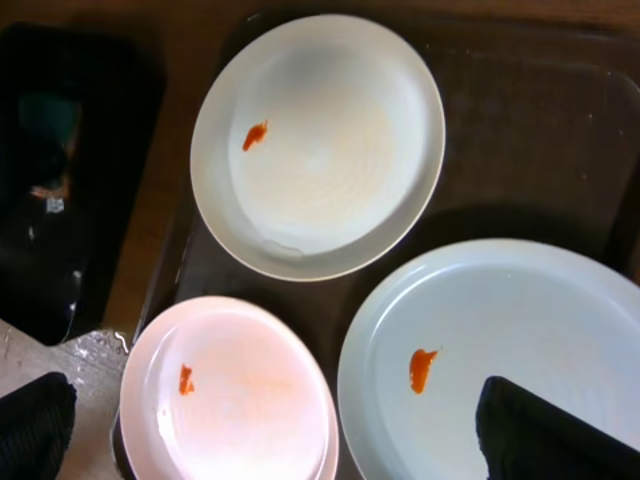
Q1. Should the TCP slide left or right to align with the wet tray at (568, 104)?
A1. right

Q2. to reach the plate at (318, 142) the gripper should move how much each direction in its frame
In cm, please.
A2. right: 3.2 cm; up: 0.1 cm; forward: 25.8 cm

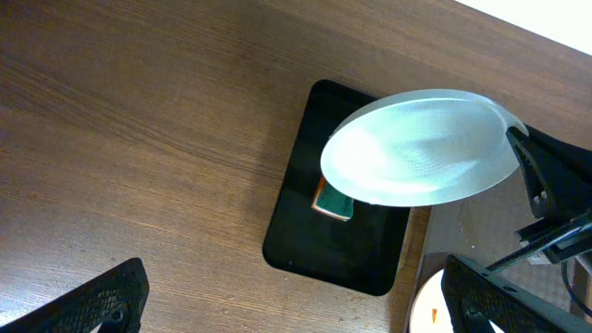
Q3. Should the TCP slide left or right to align with the plate at (418, 152)?
A3. right

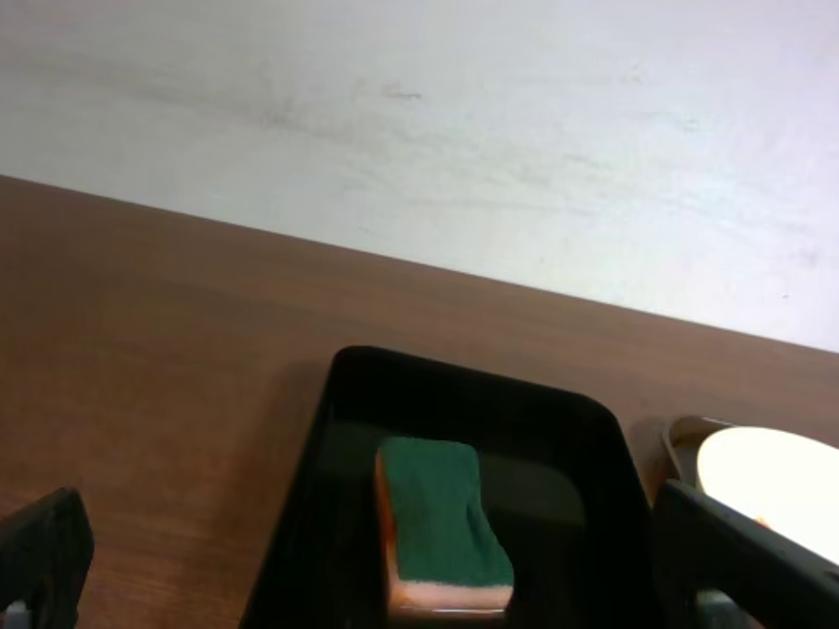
Q4. Should the TCP slide left or right to align with the sponge at (448, 566)?
A4. right

